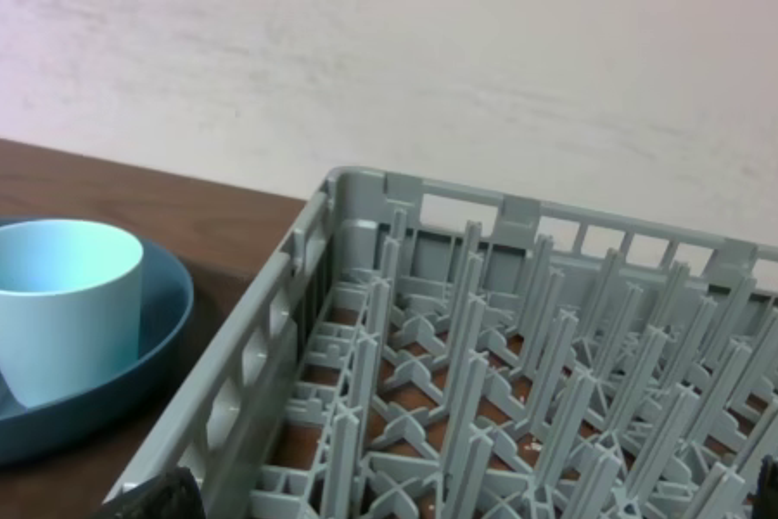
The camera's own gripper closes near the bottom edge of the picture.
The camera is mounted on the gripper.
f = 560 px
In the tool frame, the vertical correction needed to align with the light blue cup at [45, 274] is 3.3cm down.
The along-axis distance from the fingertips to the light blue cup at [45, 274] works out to 19.8cm.
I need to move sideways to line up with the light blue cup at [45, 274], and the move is 22.0cm left.
